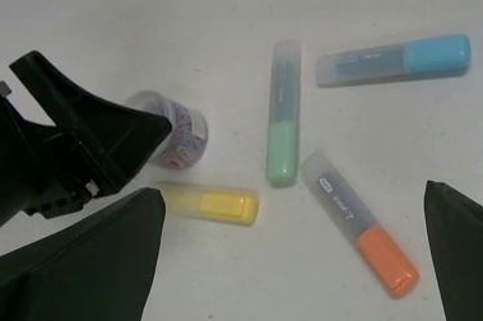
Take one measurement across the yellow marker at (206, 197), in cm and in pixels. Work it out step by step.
True span ≈ 2.7 cm
Opposite edges: (204, 217), (208, 186)
Span in the image = √((208 - 204)² + (217 - 186)²) = 31 px
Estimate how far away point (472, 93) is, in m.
0.350
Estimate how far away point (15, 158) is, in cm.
29.3
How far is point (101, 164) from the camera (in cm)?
31.1
